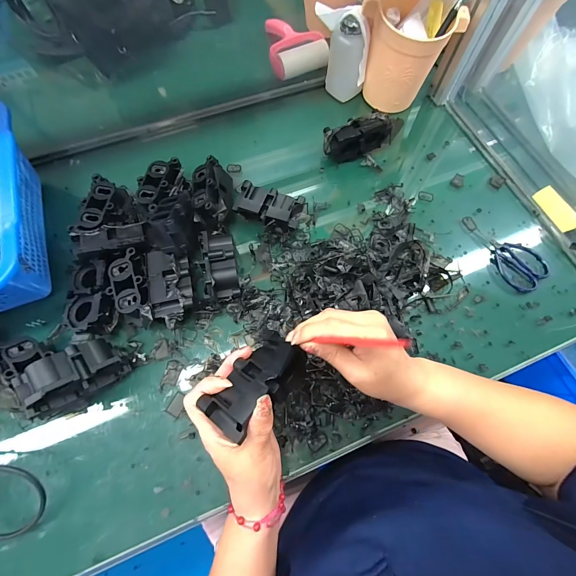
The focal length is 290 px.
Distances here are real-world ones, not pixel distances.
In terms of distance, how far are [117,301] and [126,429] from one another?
15.8 cm

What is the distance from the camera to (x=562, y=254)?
1.452 feet

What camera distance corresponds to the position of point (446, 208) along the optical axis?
476mm

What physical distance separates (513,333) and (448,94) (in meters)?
0.46

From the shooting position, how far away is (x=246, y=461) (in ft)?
0.83

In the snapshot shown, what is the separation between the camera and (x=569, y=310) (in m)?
0.41

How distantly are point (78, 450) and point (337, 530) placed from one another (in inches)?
12.37

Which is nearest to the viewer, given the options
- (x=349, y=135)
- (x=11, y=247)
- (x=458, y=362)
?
(x=11, y=247)

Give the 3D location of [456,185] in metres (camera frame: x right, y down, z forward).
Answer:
(0.296, -0.181, 0.496)

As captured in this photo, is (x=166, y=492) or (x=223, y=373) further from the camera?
(x=166, y=492)

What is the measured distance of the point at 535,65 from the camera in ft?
1.85

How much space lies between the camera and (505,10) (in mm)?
453

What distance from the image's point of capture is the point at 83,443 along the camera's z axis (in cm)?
37.7

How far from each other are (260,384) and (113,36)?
74.6 centimetres

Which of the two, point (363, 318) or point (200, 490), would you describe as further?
point (200, 490)

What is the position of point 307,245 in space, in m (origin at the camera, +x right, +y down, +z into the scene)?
(0.032, -0.067, 0.453)

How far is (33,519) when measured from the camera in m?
0.35

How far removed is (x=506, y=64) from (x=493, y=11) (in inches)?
9.00

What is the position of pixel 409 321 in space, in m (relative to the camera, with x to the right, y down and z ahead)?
(0.174, 0.047, 0.413)

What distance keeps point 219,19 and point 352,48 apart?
0.38 meters

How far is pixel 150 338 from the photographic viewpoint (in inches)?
16.38

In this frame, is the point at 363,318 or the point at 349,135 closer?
the point at 363,318

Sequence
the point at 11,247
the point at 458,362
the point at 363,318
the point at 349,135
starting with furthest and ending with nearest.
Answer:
the point at 349,135 > the point at 458,362 > the point at 11,247 > the point at 363,318
